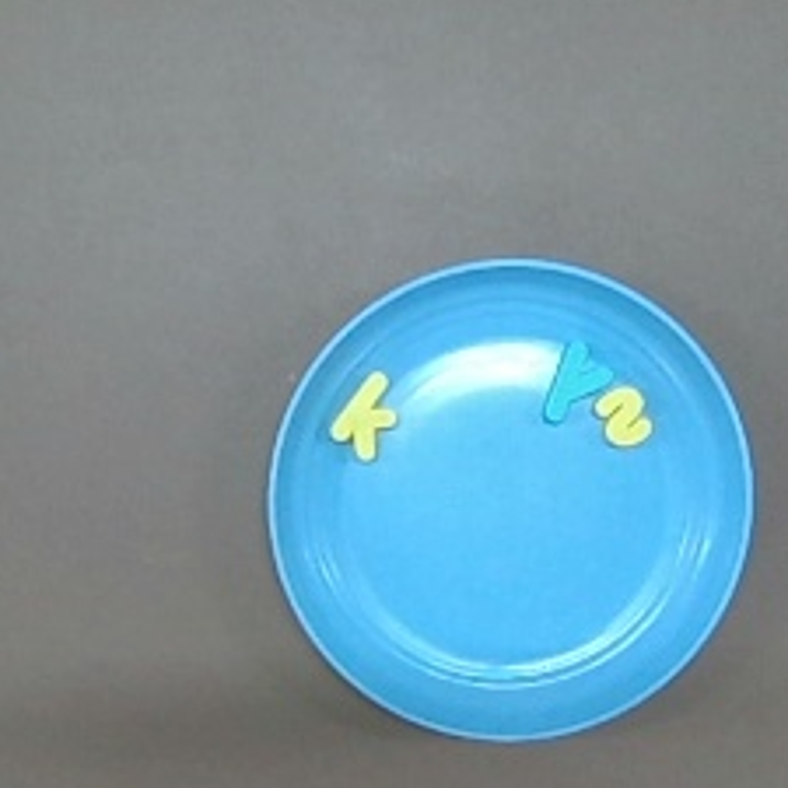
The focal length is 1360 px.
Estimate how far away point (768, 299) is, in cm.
56.6
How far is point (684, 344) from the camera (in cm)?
54.6
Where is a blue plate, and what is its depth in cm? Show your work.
Pixel: (509, 467)
Edge pixels: (271, 500), (751, 500)
Apparent span = 751 - 271 = 480 px
Actual span ~ 19.5 cm
Distance = focal length * actual span / apparent span = 1360 * 19.5 / 480 = 55.2 cm
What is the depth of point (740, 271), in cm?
56.5
